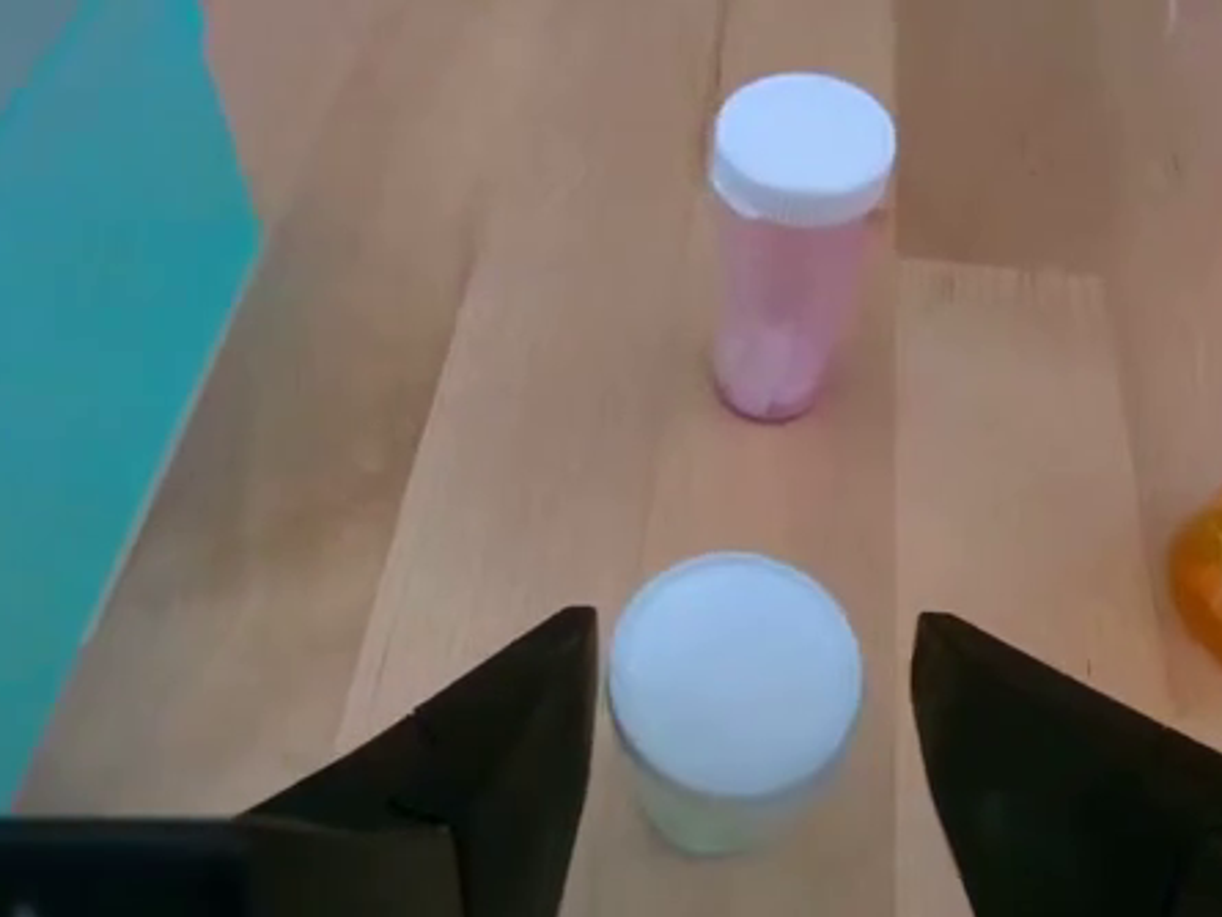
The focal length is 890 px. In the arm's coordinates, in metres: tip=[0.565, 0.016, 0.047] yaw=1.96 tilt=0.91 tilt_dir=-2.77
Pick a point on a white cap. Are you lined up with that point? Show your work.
White cap: at (740, 698)
Spot straight below the gripper: (761, 658)
Gap right in the image: about -0.005 m
Gap up in the image: about -0.011 m
Image right, in the arm's axes = (cos(yaw), sin(yaw)) = (cos(1.96), sin(1.96)) = (-0.379, 0.925)
Image up, in the arm's axes = (-sin(yaw), cos(yaw)) = (-0.925, -0.379)
Move = gap right * image right + gap up * image up = -0.005 * (-0.379, 0.925) + (-0.011) * (-0.925, -0.379) = (0.012, 0.000) m
New position = tip + move = (0.565, 0.016) + (0.012, 0.000) = (0.577, 0.016) m
Length of the move = sqrt(0.012^2 + 0.000^2) = 0.012 m
Lined up (within 0.02 m)? 0.012 < 0.02, so yes
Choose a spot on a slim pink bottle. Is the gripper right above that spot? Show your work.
Slim pink bottle: at (794, 242)
Spot straight below the gripper: (761, 658)
Gap right in the image: about 0.007 m
Gap up in the image: about 0.064 m
Image right, in the arm's axes = (cos(yaw), sin(yaw)) = (cos(1.96), sin(1.96)) = (-0.379, 0.925)
Image up, in the arm's axes = (-sin(yaw), cos(yaw)) = (-0.925, -0.379)
Move = gap right * image right + gap up * image up = 0.007 * (-0.379, 0.925) + 0.064 * (-0.925, -0.379) = (-0.062, -0.018) m
New position = tip + move = (0.565, 0.016) + (-0.062, -0.018) = (0.503, -0.002) m
Length of the move = sqrt((-0.062)^2 + (-0.018)^2) = 0.065 m
Lined up (within 0.02 m)? 0.065 >= 0.02, so no
